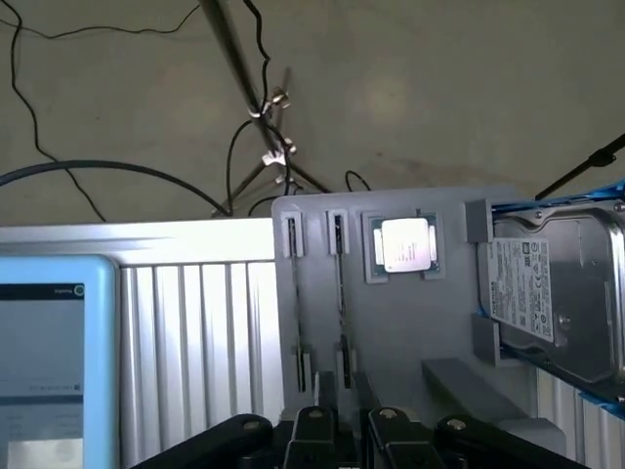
far object the surface at (520,251) vs the surface at (43,317): The surface at (43,317).
the ram at (341,293) distance from the CPU at (406,244): 2.6 inches.
closer one (the ram at (341,293), the surface at (423,117)): The ram at (341,293).
the surface at (409,21) camera depth: 46.7 inches.
farther from viewpoint the surface at (395,227) vs the surface at (604,56): The surface at (604,56).
estimated depth of the CPU at (406,244): 12.0 inches.
